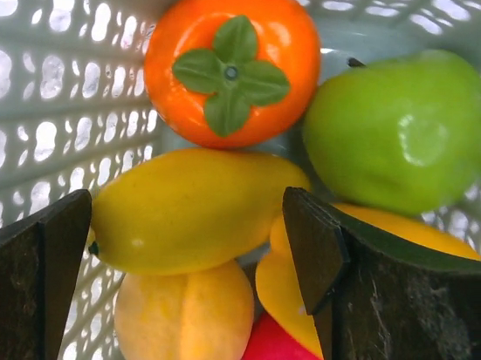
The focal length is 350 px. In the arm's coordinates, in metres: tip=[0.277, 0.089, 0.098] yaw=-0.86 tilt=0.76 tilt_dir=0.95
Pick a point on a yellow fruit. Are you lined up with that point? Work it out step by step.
Yellow fruit: pixel (190, 209)
Going straight down, the gripper lands at: (187, 194)
Gap right in the picture ≈ 0.003 m
Gap up in the picture ≈ -0.005 m
Picture right, in the arm's axes = (cos(yaw), sin(yaw)) = (cos(-0.86), sin(-0.86)) = (0.652, -0.758)
Picture up, in the arm's axes = (-sin(yaw), cos(yaw)) = (0.758, 0.652)
Move = gap right × picture right + gap up × picture up = 0.003 × (0.652, -0.758) + (-0.005) × (0.758, 0.652) = (-0.002, -0.006) m
Goal = tip + move = (0.277, 0.089) + (-0.002, -0.006) = (0.275, 0.083) m
Length of the move = √((-0.002)² + (-0.006)²) = 0.006 m
Lined up (within 0.02 m)? 0.006 < 0.02, so yes
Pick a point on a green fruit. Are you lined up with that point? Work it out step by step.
Green fruit: pixel (392, 129)
Going straight down, the gripper lands at: (187, 194)
Gap right in the picture ≈ 0.083 m
Gap up in the picture ≈ 0.029 m
Picture right, in the arm's axes = (cos(yaw), sin(yaw)) = (cos(-0.86), sin(-0.86)) = (0.652, -0.758)
Picture up, in the arm's axes = (-sin(yaw), cos(yaw)) = (0.758, 0.652)
Move = gap right × picture right + gap up × picture up = 0.083 × (0.652, -0.758) + 0.029 × (0.758, 0.652) = (0.076, -0.044) m
Goal = tip + move = (0.277, 0.089) + (0.076, -0.044) = (0.353, 0.045) m
Length of the move = √(0.076² + (-0.044)²) = 0.088 m
Lined up (within 0.02 m)? 0.088 ≥ 0.02, so no
